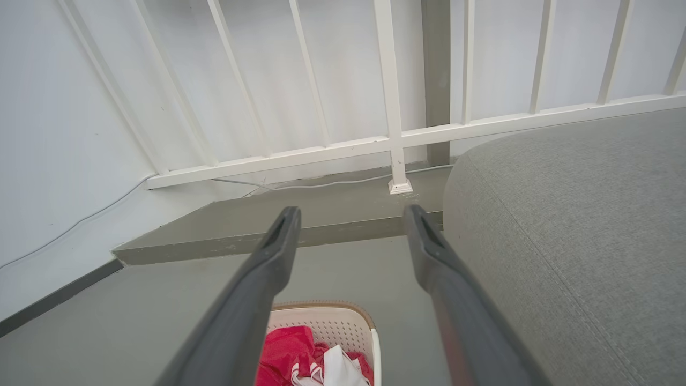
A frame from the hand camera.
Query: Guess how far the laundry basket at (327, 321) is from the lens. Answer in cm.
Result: Around 47.7 centimeters.
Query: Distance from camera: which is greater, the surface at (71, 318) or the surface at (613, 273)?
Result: The surface at (71, 318).
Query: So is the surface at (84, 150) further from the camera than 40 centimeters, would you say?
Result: Yes.
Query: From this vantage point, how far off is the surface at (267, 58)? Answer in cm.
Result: Around 90.3 centimeters.
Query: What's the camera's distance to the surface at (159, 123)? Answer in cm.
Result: Around 85.9 centimeters.
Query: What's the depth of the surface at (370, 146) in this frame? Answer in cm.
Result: Around 78.0 centimeters.
